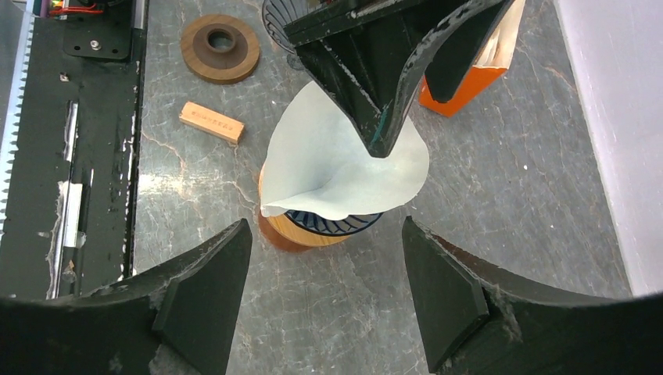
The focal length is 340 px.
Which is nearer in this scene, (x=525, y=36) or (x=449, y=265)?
(x=449, y=265)

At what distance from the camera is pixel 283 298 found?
0.40 meters

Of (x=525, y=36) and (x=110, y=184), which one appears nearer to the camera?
(x=110, y=184)

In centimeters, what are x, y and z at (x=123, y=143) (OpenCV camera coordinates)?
(-24.3, -5.4, 39.7)

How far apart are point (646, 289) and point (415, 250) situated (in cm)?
62.1

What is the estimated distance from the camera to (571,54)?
61.9 centimetres

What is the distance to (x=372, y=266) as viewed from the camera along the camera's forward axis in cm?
43.3

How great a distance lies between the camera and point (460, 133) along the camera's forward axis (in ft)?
1.69

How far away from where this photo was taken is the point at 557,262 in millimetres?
501

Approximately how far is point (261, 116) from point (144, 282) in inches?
15.21

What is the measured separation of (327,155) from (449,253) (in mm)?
155

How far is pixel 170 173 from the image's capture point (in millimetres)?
402

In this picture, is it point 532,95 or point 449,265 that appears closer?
point 449,265

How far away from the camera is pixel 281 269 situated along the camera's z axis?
1.329ft

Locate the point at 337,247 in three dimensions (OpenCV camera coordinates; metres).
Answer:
(0.009, 0.074, 0.428)

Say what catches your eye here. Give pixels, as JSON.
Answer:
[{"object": "dark ribbed dripper", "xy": [333, 224]}]

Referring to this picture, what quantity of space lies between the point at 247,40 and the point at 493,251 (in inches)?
17.78

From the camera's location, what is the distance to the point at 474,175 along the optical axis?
50.3 cm
